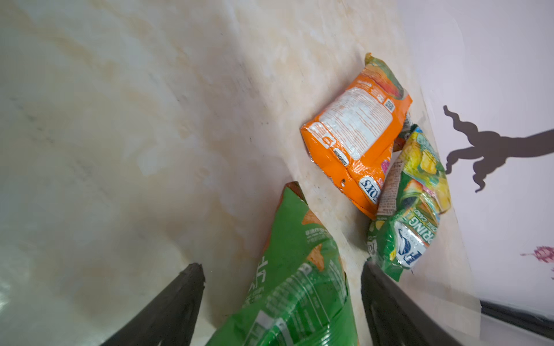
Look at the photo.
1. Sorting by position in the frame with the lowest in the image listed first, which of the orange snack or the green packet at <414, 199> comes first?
the green packet
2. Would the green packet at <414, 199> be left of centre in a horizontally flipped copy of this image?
yes
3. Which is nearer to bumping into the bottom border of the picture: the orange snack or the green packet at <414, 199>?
the green packet
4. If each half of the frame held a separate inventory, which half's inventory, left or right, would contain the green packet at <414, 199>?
right
